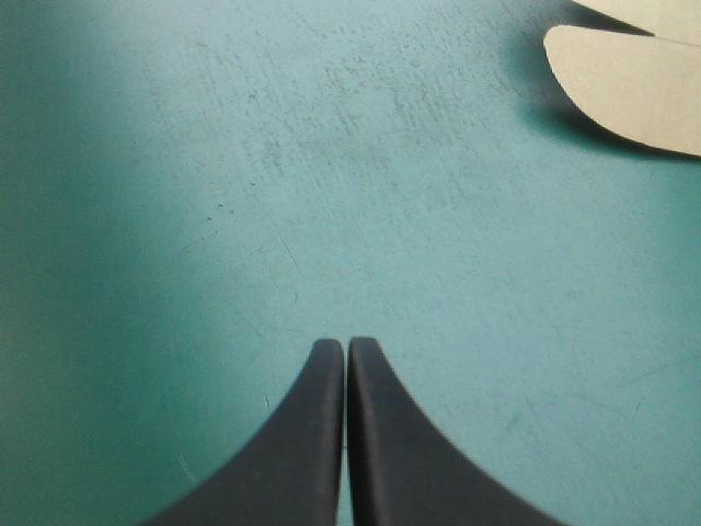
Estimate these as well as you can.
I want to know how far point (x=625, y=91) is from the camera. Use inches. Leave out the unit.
17.5

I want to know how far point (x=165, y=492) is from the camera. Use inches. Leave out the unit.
11.5

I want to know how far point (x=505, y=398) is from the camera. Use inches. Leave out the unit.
12.9

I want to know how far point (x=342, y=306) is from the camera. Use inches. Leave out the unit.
14.1

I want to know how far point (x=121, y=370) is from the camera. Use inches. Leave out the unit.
12.9

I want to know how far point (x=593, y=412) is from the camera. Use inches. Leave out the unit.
12.9

